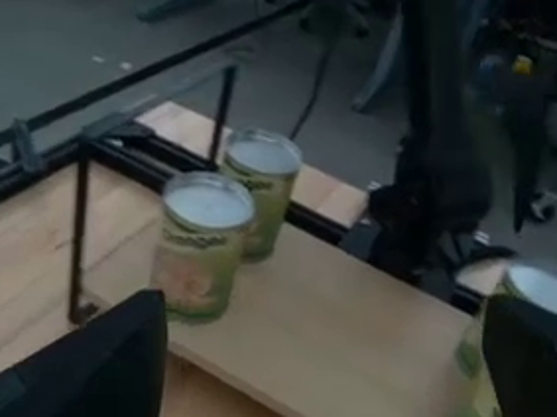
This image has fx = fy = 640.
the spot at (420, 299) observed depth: 588 mm
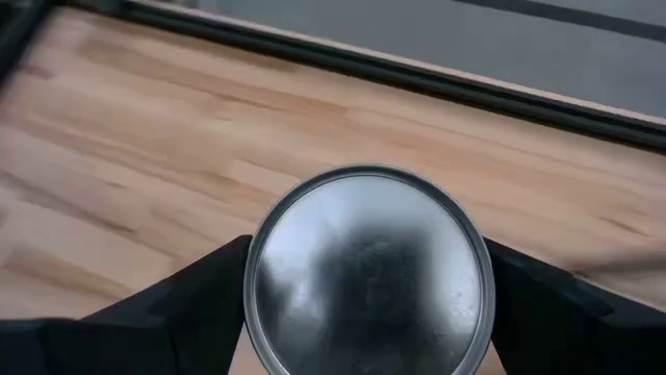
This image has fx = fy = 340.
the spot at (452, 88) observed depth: 367 mm
